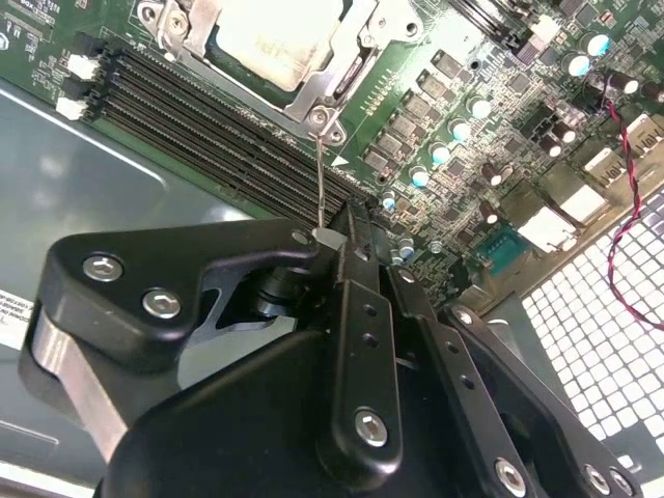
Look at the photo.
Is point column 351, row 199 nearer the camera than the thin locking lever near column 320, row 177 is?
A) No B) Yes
B) Yes
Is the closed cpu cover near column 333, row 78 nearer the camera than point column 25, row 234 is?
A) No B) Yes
B) Yes
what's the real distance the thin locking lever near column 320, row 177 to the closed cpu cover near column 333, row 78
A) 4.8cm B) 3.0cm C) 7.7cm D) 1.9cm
A) 4.8cm
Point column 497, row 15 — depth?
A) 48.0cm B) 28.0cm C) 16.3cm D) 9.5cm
C) 16.3cm
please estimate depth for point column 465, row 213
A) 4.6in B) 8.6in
B) 8.6in
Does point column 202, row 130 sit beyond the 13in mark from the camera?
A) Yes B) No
B) No
